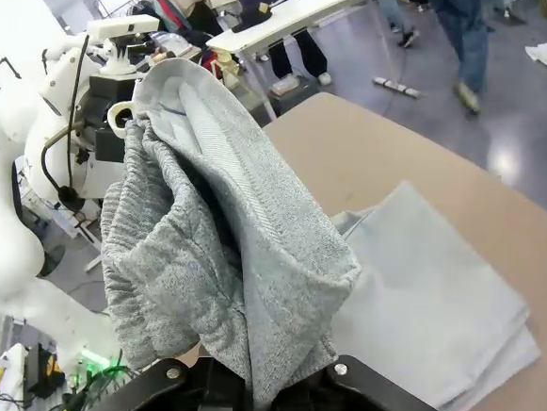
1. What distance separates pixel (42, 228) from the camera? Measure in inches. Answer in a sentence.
Seen from the camera, pixel (42, 228) lies at a depth of 134.9 inches.
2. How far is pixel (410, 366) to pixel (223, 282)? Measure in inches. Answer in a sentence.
The segment joining pixel (410, 366) and pixel (223, 282) has a length of 13.0 inches.
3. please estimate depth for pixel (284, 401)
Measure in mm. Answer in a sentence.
The distance from the camera to pixel (284, 401) is 85 millimeters.
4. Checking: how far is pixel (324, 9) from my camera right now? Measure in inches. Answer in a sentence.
Measured from the camera, pixel (324, 9) is 63.0 inches away.
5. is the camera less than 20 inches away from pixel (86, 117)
Yep
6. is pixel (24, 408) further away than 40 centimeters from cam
Yep
